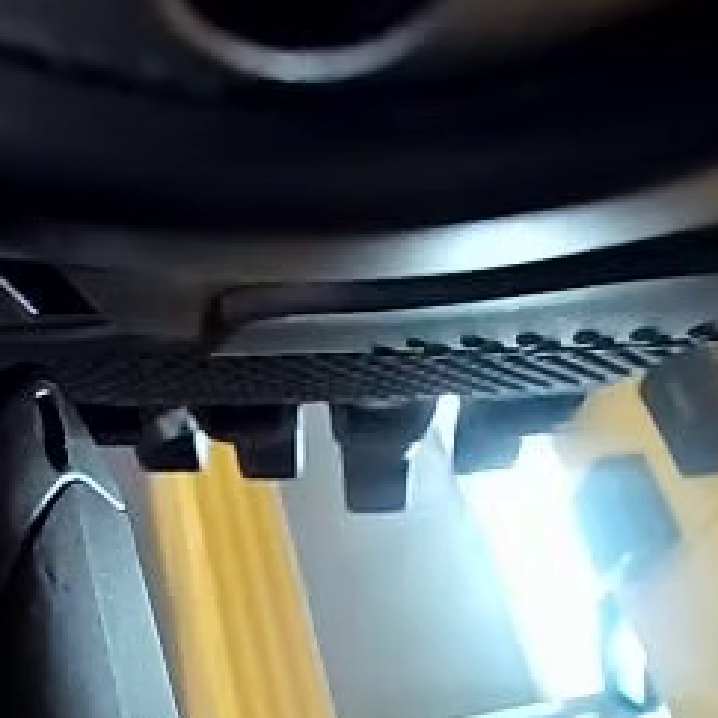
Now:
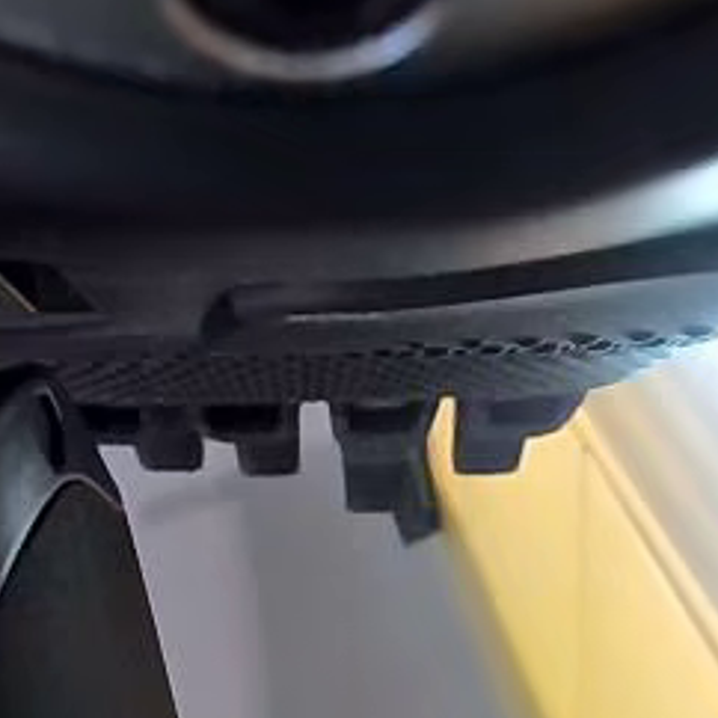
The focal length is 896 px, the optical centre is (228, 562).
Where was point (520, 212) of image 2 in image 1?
on the gripper
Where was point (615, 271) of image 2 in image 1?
on the gripper
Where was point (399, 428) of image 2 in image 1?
on the gripper
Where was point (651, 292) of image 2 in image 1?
on the gripper
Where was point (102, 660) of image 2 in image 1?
on the gripper
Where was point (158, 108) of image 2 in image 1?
on the gripper
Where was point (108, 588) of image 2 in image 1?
on the gripper
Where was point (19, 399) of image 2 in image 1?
on the gripper
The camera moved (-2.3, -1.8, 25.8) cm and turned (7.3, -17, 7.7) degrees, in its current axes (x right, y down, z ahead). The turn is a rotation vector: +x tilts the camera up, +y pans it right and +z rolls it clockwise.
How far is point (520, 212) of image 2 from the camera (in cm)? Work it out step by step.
Match in image 1: it moves with the camera, so can't triangulate
Estimated depth ≈ 5.3 cm
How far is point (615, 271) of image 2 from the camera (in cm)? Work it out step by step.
Match in image 1: it moves with the camera, so can't triangulate
Estimated depth ≈ 5.9 cm
